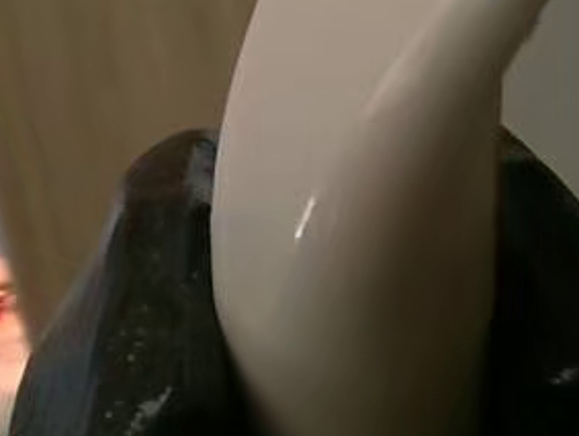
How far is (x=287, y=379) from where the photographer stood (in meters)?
0.06

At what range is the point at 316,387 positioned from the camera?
61 millimetres

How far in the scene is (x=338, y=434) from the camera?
0.205 feet

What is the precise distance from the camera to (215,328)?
0.209ft

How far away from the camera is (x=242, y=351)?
0.06 metres

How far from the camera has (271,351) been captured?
6.2 cm
